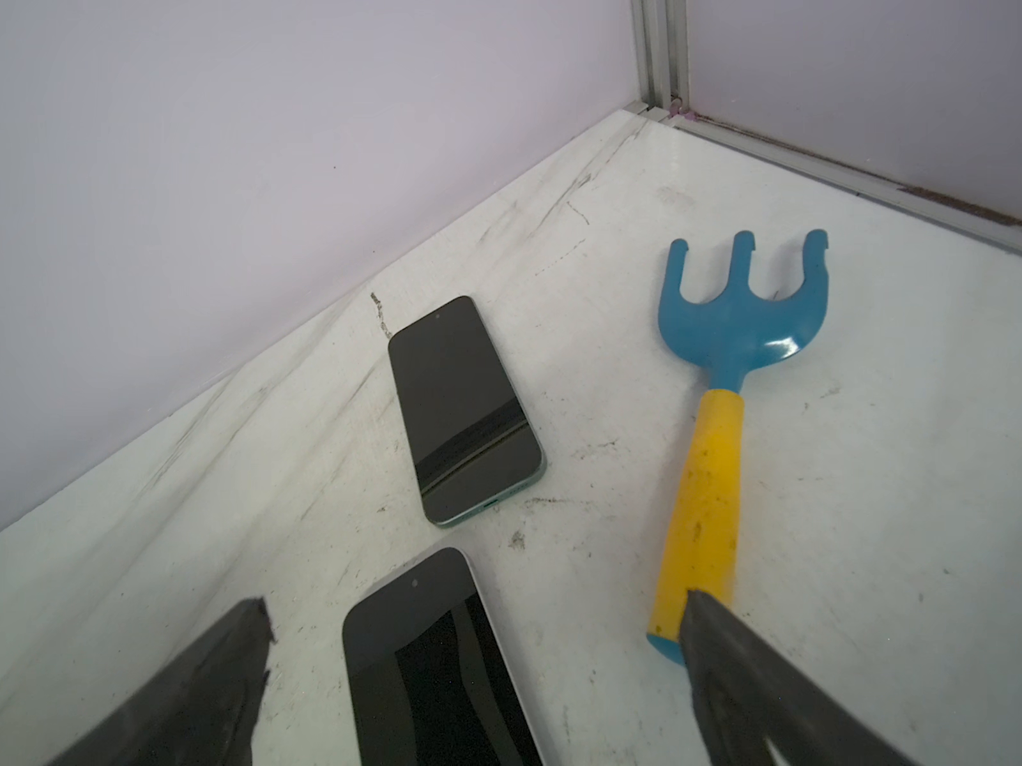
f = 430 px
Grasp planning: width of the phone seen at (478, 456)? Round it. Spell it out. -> seven centimetres
